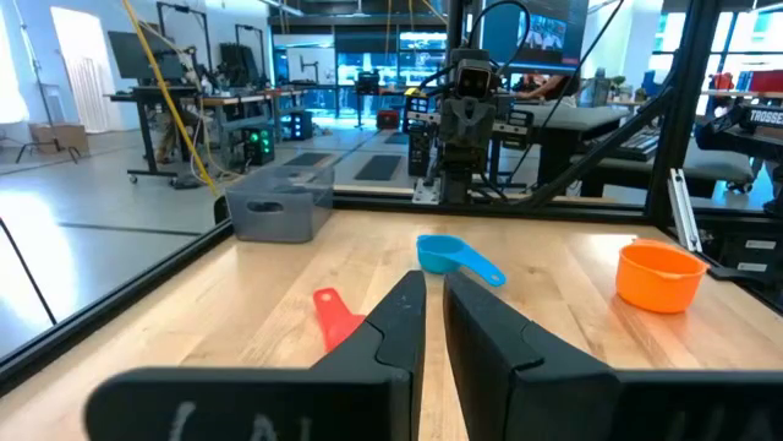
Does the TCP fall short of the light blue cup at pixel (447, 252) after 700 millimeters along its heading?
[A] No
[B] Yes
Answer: A
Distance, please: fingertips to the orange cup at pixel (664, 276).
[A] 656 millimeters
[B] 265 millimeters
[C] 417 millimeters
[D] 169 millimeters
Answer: C
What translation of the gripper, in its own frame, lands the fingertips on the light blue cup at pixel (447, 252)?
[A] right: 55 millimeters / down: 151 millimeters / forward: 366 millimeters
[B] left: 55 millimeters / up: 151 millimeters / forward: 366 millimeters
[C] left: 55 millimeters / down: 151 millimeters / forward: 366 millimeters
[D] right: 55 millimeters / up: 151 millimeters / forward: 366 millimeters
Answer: A
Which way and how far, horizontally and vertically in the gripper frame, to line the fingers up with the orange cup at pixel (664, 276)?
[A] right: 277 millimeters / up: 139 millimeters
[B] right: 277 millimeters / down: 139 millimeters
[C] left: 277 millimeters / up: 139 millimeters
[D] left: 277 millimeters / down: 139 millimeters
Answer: B
